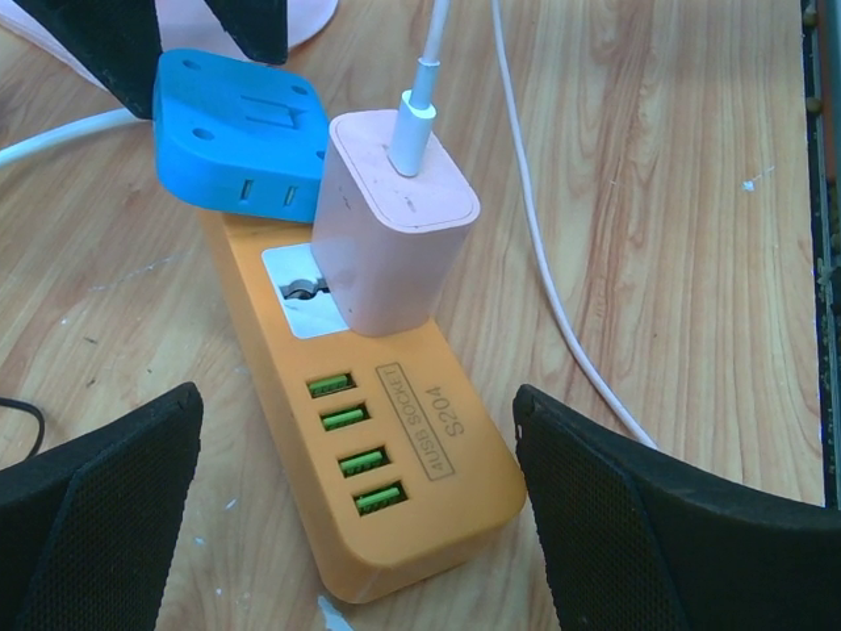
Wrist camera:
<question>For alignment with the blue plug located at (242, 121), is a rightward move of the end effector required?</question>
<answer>No</answer>
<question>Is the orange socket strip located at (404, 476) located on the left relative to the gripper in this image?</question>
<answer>No</answer>
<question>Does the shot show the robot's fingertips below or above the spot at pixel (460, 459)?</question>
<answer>Above</answer>
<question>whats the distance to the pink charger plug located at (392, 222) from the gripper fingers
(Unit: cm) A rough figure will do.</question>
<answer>5</answer>
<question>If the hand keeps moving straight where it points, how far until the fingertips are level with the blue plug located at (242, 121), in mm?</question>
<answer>67</answer>
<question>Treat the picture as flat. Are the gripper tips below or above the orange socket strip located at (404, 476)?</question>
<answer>Above</answer>
